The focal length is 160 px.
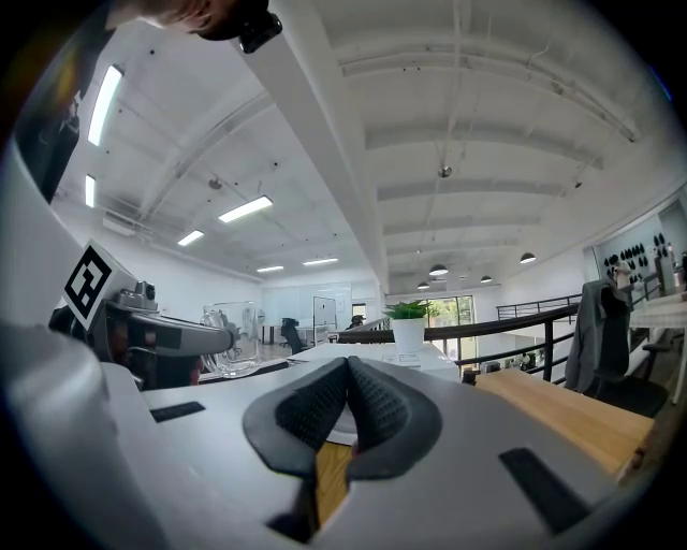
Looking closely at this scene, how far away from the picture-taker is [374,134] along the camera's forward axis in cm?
220.3

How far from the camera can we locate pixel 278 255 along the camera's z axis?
666.0 cm

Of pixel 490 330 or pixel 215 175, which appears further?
pixel 215 175

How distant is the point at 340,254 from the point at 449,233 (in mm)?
4214

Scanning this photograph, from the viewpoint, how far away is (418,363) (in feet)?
1.17

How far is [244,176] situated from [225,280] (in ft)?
15.14

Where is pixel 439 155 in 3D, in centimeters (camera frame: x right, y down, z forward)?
(181.6, -234.2, 249.1)

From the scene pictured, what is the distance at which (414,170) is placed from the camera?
294.4 centimetres

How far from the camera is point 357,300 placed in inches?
255.85

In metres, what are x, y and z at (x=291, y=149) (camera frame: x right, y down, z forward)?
(-0.981, -2.238, 2.401)

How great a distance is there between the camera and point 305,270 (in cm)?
679.8

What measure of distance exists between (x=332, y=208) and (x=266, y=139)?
233.9 cm

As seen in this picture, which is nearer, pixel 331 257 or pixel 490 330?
pixel 490 330

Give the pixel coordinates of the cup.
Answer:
[238, 331]

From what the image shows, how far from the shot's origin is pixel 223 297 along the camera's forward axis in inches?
218.58

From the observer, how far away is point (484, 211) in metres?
3.92

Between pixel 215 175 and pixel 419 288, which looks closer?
pixel 215 175

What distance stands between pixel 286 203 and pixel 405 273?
579.5 centimetres
